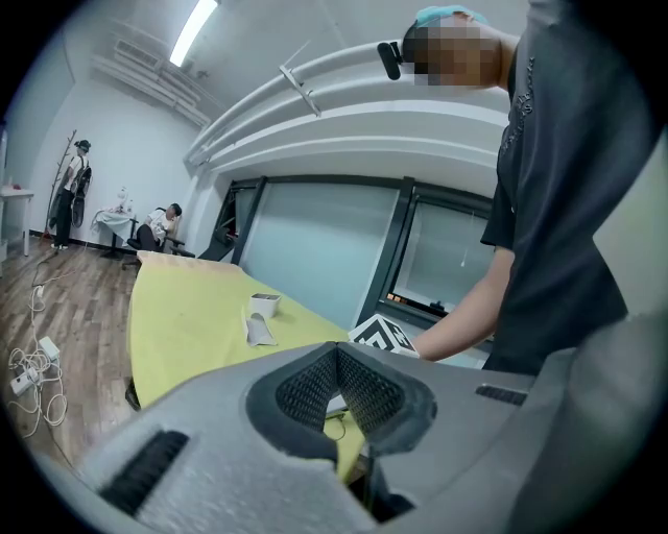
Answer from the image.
The nearer to the camera, of the spot at pixel (x=230, y=304) and the spot at pixel (x=276, y=271), is the spot at pixel (x=230, y=304).
From the spot at pixel (x=295, y=179) to the spot at pixel (x=230, y=304) it is 57 in.
In the depth comparison of the spot at pixel (x=295, y=131) and the spot at pixel (x=295, y=179), the closer one is the spot at pixel (x=295, y=131).
The spot at pixel (x=419, y=197) sits 38 in from the camera.
The spot at pixel (x=460, y=158) appears at a camera distance of 25 in.
Relative to the camera, the spot at pixel (x=305, y=158) sits at a depth of 46 in.
